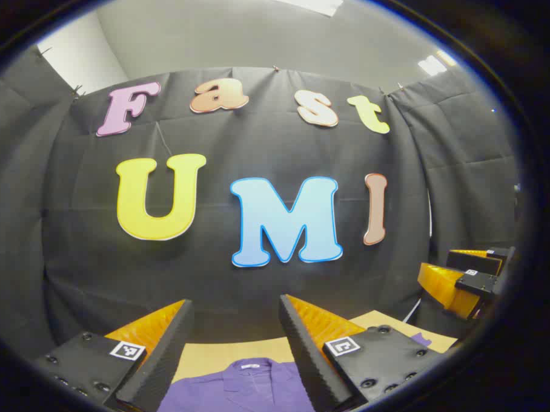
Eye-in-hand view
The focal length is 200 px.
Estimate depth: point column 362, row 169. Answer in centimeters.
74 cm from the camera.
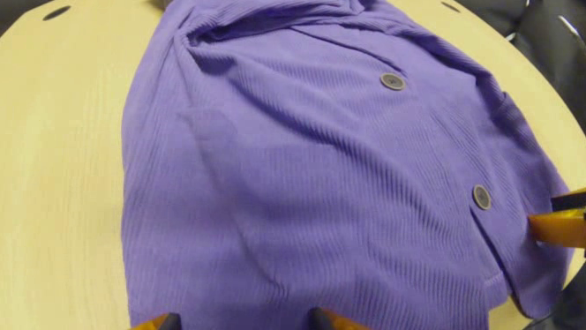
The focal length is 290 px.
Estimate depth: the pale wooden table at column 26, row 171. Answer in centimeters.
17 cm from the camera.
